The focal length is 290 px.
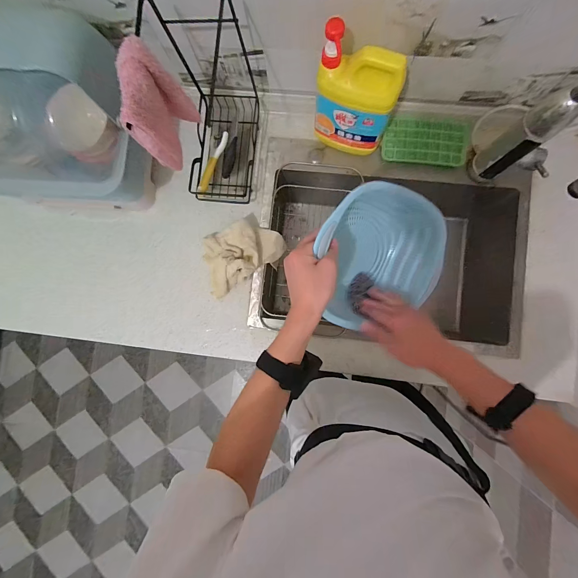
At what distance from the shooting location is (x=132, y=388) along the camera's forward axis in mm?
1452

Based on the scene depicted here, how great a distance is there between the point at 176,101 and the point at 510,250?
728 mm

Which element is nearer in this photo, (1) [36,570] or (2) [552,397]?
(2) [552,397]

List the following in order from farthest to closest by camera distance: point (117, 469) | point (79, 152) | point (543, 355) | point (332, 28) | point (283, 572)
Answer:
point (117, 469) > point (543, 355) > point (79, 152) > point (332, 28) > point (283, 572)

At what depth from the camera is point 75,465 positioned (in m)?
1.445

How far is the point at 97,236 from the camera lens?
0.688m

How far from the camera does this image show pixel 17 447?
4.848 ft

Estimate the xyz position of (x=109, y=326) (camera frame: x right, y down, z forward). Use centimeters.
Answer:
(-43.0, 9.0, 68.6)

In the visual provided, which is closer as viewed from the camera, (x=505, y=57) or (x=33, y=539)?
(x=505, y=57)

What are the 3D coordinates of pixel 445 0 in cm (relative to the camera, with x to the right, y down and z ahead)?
(23.4, -43.3, 42.9)

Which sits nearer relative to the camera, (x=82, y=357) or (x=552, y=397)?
(x=552, y=397)

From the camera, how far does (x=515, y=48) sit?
47.6 cm

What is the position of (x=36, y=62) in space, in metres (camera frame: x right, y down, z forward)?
(-0.533, -0.477, 0.603)

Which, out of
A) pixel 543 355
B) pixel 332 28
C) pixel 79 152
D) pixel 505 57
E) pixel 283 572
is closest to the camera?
pixel 283 572

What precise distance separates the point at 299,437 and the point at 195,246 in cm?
46.6

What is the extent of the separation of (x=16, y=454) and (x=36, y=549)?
0.512 m

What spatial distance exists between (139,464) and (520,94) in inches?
75.24

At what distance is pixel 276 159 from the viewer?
674 millimetres

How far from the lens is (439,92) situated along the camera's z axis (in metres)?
0.592

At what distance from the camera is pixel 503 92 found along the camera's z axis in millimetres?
560

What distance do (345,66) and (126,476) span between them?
5.969ft

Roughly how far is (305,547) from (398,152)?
2.307 ft

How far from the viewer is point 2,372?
148.6 centimetres
